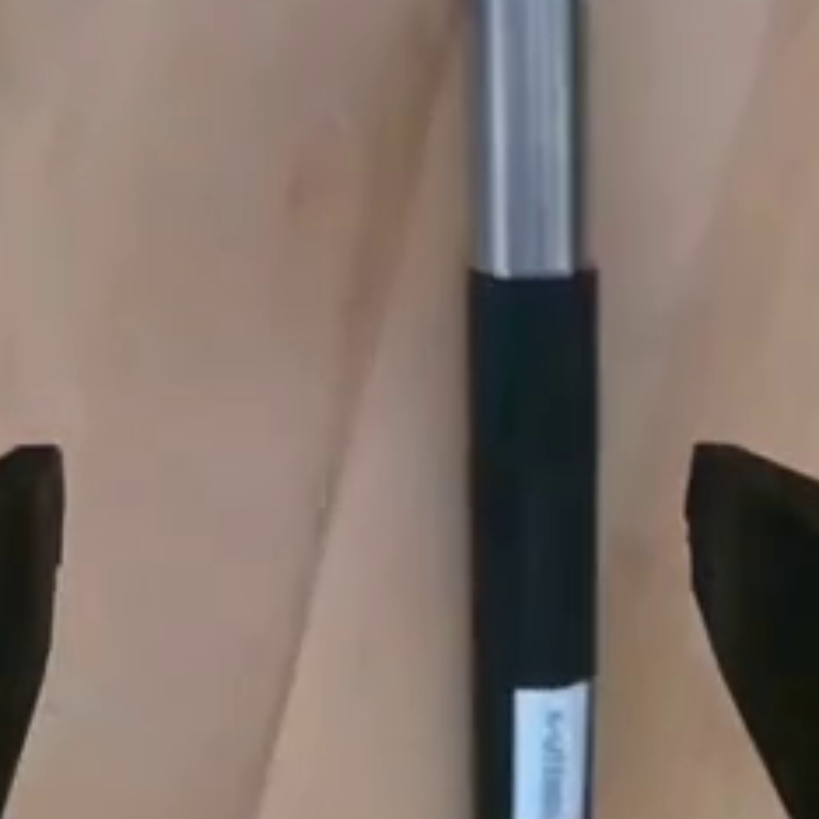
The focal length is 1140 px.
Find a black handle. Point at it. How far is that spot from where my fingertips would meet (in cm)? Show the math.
Where the fingertips would meet: pixel (384, 505), depth ≈ 11.0 cm
Black handle: pixel (530, 316), depth ≈ 17.4 cm
Forward = object depth - fingertip depth = 17.4 - 11.0 = 6.4 cm
Right of the fingertips ≈ 2.9 cm
Down from the fingertips ≈ -1.8 cm
Distance = √(forward² + right² + down²) = √(6.4² + 2.9² + (-1.8)²) = 7.3 cm
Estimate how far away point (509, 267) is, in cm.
17.5
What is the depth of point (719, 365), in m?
0.191
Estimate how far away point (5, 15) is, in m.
0.179
